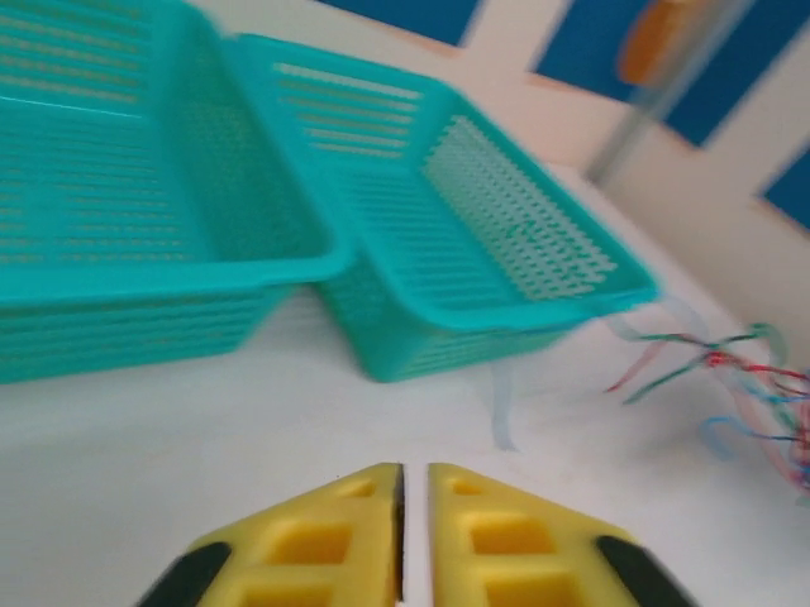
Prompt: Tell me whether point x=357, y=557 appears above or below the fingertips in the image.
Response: below

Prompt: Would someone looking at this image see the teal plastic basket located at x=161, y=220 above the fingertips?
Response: yes

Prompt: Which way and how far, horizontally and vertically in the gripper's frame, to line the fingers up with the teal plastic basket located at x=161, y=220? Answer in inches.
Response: 7.2 in left / 1.2 in down

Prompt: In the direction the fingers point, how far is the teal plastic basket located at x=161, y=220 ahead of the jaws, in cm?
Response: 28.3 cm

